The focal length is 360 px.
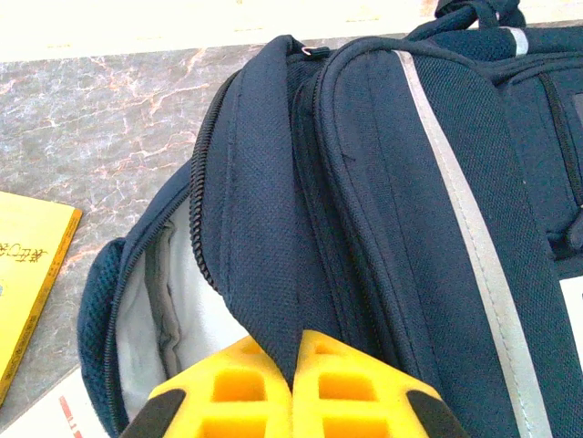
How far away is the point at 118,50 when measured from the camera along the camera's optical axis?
458mm

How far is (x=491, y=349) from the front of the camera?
0.408ft

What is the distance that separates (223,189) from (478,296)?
0.10 metres

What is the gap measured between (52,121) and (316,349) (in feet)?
1.61

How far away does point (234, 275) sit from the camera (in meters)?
0.07

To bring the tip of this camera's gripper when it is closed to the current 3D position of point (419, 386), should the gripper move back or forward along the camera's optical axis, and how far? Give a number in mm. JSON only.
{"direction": "back", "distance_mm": 28}

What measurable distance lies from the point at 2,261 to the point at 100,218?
0.10 m

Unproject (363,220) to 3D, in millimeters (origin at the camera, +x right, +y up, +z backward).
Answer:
(22, -1, -114)

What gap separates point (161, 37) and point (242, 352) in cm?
48.4

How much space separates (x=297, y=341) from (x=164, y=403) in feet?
0.09

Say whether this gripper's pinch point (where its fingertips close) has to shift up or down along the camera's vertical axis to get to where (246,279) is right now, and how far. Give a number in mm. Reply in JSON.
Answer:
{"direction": "up", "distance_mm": 22}

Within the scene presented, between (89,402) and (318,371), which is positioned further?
(89,402)

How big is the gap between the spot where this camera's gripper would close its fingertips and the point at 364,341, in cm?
3.0

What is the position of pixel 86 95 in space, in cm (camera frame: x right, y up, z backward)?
(-26.0, 15.0, -44.1)

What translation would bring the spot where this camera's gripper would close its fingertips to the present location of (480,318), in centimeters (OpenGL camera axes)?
(6.6, -0.1, -3.4)

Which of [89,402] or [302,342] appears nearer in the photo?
[302,342]

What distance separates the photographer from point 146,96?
423 millimetres

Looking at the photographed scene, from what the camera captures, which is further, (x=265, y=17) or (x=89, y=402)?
(x=265, y=17)

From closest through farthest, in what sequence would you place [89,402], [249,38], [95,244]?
[89,402] → [95,244] → [249,38]

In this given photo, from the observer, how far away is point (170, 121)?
0.40 metres

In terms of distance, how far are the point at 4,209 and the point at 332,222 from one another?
0.42 metres

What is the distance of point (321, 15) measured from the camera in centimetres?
41.9

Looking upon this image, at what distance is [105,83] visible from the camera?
1.450 ft

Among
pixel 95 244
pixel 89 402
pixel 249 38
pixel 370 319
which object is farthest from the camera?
pixel 249 38

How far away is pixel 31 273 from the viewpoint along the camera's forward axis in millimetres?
353

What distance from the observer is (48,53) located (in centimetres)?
48.2

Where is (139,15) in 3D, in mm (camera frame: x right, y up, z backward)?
(-196, 253, -444)
